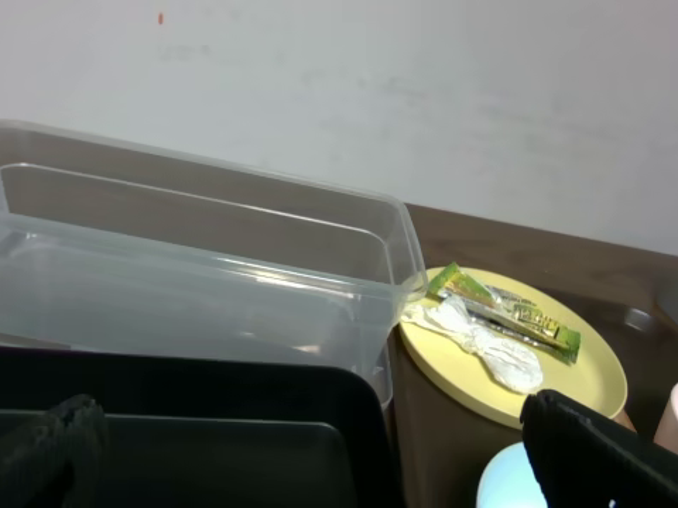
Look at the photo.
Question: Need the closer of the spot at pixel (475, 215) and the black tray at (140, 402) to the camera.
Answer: It's the black tray at (140, 402).

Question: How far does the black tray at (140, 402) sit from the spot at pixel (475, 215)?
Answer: Somewhere around 19.9 inches.

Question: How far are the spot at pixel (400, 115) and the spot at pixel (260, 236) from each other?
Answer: The distance is about 10.8 inches.

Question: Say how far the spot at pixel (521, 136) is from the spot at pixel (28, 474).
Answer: Straight line: 24.2 inches.

